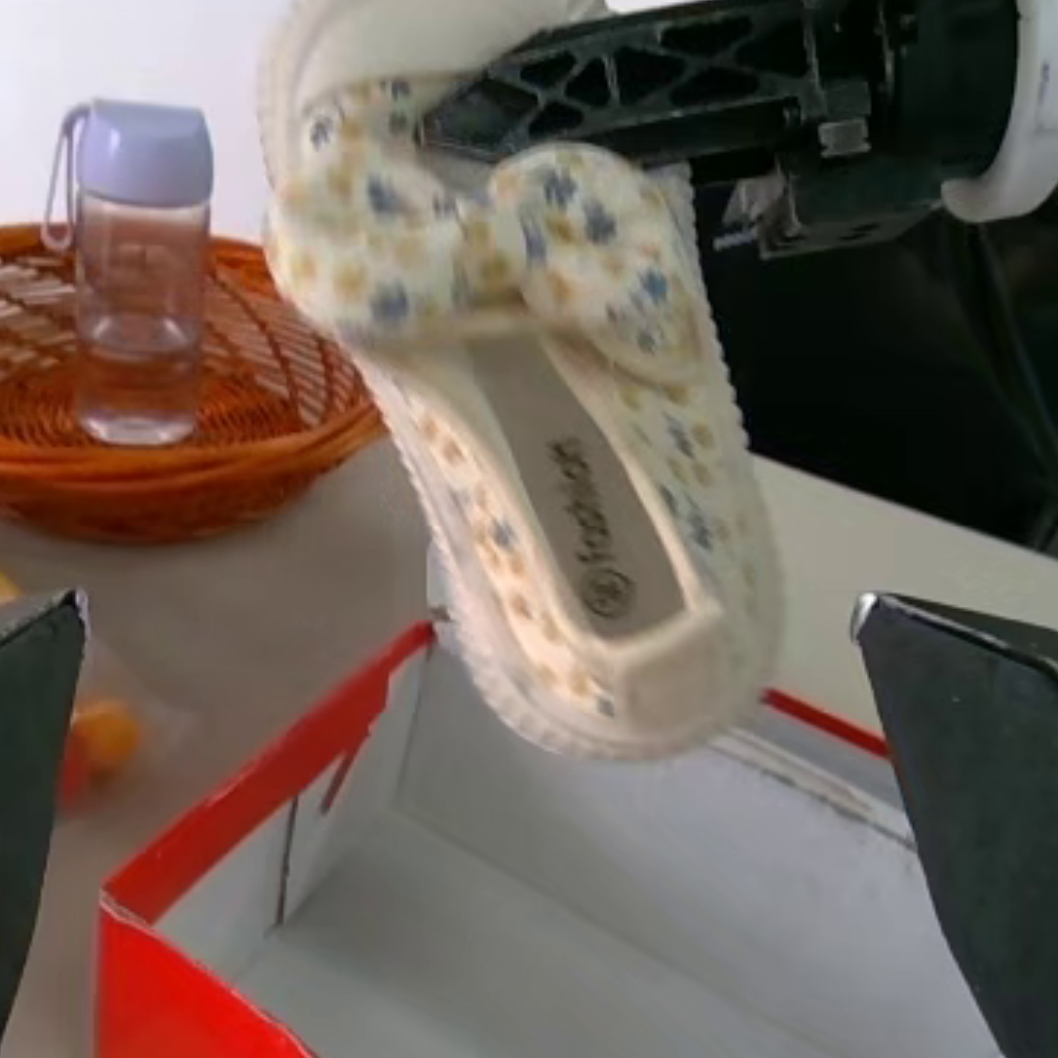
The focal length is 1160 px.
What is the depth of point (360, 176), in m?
0.175
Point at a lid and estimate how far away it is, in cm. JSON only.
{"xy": [141, 156], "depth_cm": 45.1}
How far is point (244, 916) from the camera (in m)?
0.298
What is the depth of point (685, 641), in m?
0.170
